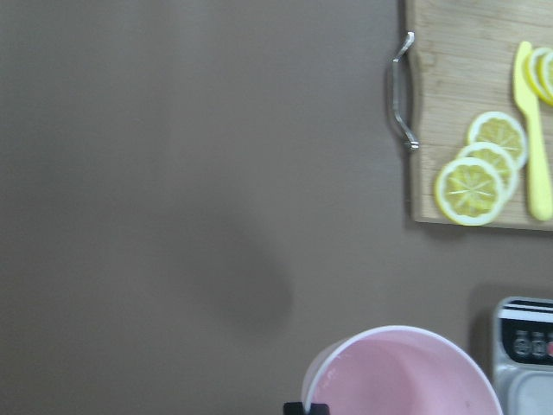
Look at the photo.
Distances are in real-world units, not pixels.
1. How far from the spot at pixel column 181, row 218 is the spot at pixel column 101, row 329? A rough figure will do. Answer in a sentence.
A string stretched from the spot at pixel column 101, row 329 to the spot at pixel column 181, row 218 would measure 4 in.
2. How far from the spot at pixel column 252, row 131 is the spot at pixel column 96, row 299? A rough figure will do. Answer in a sentence.
A string stretched from the spot at pixel column 96, row 299 to the spot at pixel column 252, row 131 would measure 7 in.
3. How far from the spot at pixel column 37, row 347 is the spot at pixel column 498, row 339? A rough figure will do. Answer in a sentence.
A string stretched from the spot at pixel column 498, row 339 to the spot at pixel column 37, row 347 would measure 13 in.
4. Is the spot at pixel column 205, row 196 less than 9.1 in away from where the picture was taken? Write 1 for yes and 0 for no.
0
5. Tell me the distance from the camera to the spot at pixel column 498, row 339. A rough figure will do. Answer in a sentence.
Measured from the camera, the spot at pixel column 498, row 339 is 12 in away.
